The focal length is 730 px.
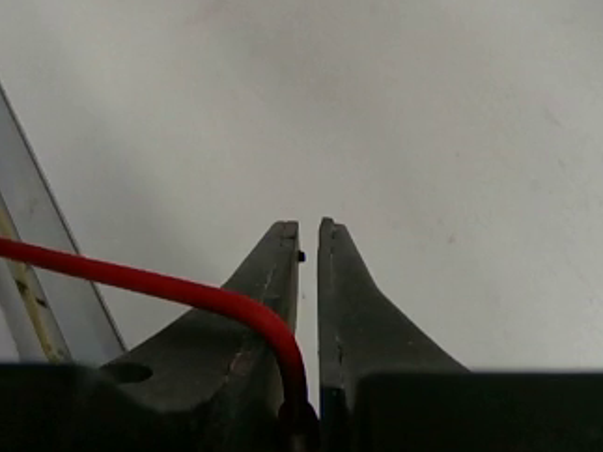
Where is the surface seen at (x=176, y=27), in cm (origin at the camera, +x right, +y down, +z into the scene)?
(-6.1, -9.7, 35.3)

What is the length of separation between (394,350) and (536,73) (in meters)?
0.272

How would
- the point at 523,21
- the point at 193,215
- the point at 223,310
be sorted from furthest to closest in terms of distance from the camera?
the point at 523,21 > the point at 193,215 > the point at 223,310

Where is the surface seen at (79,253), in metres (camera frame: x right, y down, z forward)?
(-0.091, 0.010, 0.308)

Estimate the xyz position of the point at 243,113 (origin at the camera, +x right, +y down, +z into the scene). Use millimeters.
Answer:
(-26, -51, 329)

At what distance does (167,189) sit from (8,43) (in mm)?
121

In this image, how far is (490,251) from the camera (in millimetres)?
291

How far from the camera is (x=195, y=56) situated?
1.128 ft

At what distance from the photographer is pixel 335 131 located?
0.320 m

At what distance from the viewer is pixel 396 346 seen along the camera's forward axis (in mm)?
85

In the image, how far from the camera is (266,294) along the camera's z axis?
0.344 feet

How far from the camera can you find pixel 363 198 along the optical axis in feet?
1.003

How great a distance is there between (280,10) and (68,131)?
0.115m

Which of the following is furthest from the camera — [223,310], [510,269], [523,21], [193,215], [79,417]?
[523,21]

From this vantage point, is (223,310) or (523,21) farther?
(523,21)

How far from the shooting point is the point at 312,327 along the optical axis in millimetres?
93

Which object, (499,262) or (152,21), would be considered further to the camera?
(152,21)

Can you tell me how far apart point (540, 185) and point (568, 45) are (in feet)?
0.253

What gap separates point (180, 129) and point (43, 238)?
0.240 feet

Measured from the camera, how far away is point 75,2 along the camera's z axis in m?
0.365

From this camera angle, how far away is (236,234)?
304 mm

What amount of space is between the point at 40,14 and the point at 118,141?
0.300 feet

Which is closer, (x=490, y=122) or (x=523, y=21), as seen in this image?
(x=490, y=122)
